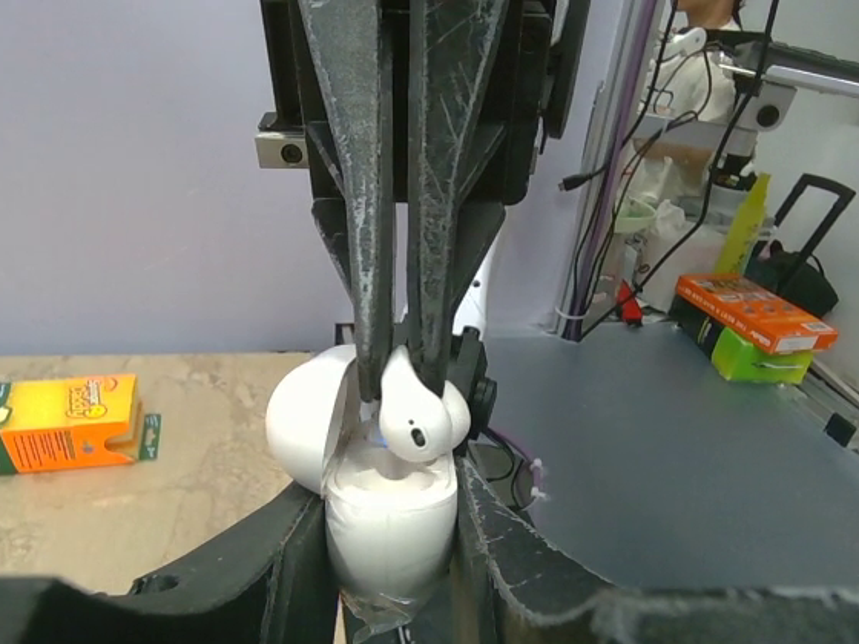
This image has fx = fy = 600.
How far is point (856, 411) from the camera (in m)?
0.67
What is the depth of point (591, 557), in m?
0.47
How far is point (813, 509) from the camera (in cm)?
54.8
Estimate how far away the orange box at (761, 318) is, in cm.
73.9
